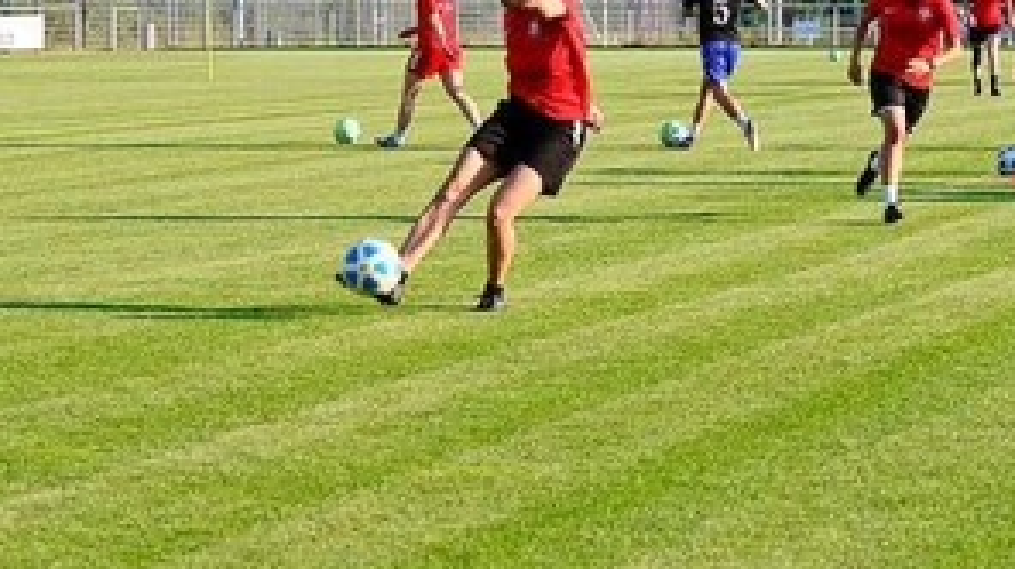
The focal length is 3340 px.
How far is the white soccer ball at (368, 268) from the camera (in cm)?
1564.8
